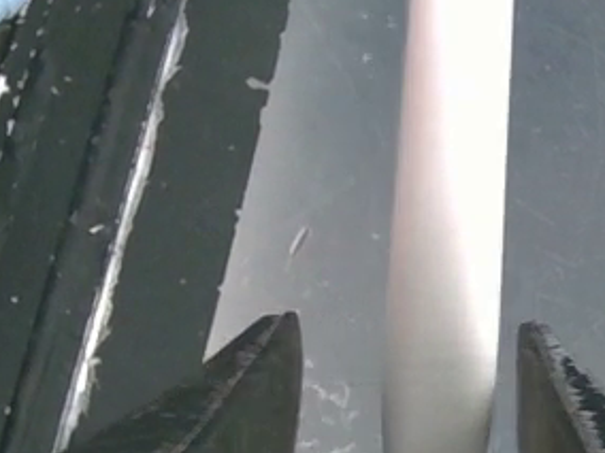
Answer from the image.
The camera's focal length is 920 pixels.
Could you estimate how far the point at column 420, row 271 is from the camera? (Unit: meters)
The depth is 0.117 m.
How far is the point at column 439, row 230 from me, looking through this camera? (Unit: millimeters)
115 mm.
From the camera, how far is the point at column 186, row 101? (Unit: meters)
Roughly 0.415 m.
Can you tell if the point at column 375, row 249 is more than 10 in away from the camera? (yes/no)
Yes
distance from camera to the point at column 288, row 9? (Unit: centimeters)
44.6 cm or so.
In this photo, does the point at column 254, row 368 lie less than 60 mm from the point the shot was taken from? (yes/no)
No
